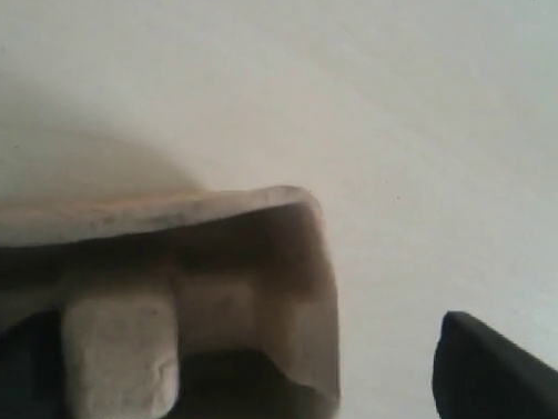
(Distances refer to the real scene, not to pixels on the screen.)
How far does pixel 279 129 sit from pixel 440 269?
69 mm

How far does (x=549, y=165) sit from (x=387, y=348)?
79 mm

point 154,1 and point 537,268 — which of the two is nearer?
point 154,1

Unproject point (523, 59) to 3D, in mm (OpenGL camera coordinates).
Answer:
(75, 46, -174)

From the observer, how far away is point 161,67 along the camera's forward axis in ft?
0.479

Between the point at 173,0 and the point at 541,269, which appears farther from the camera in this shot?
the point at 541,269

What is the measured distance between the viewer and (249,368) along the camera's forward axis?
14.3 centimetres

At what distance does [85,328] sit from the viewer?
9.9 centimetres

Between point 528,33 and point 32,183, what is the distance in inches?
6.00

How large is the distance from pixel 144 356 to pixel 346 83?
97mm

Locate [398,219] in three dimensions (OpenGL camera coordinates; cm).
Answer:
(3.7, -0.3, -17.1)

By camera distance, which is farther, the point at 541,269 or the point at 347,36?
the point at 541,269

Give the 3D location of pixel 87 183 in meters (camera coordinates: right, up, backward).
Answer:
(-0.052, 0.007, -0.145)

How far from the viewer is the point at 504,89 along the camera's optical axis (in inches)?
6.84

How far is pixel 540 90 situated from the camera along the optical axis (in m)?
0.177

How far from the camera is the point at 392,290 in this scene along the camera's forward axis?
0.173 m

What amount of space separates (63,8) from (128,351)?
9.0cm

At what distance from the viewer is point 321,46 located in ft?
0.514

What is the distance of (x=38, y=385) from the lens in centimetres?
9.1

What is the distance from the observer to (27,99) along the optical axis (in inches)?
5.45
